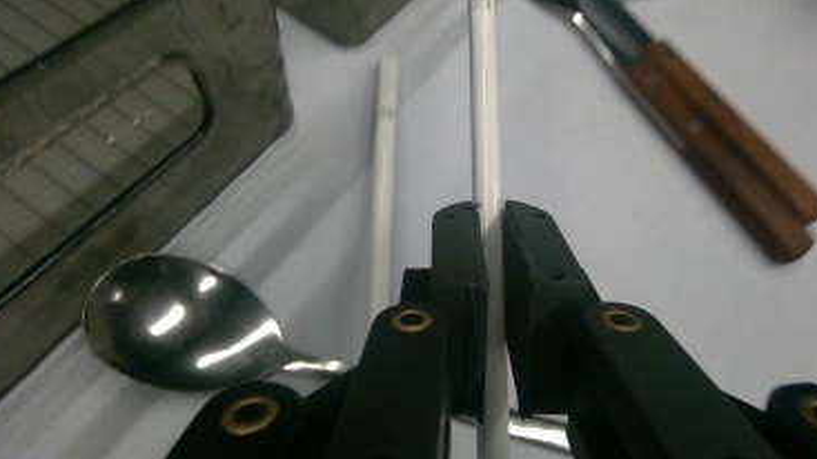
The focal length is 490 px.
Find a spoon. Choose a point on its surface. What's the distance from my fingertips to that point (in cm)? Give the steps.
Where the fingertips would meet: pixel (486, 244), depth ≈ 11.4 cm
Spoon: pixel (181, 328), depth ≈ 13.0 cm
Forward = object depth - fingertip depth = 13.0 - 11.4 = 1.6 cm
Right of the fingertips ≈ -8.1 cm
Down from the fingertips ≈ 2.4 cm
Total distance = √(forward² + right² + down²) = √(1.6² + (-8.1)² + 2.4²) = 8.6 cm
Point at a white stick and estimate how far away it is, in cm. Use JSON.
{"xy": [486, 132], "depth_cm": 10.3}
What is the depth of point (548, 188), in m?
0.18
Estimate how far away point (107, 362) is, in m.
0.12
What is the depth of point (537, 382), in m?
0.07
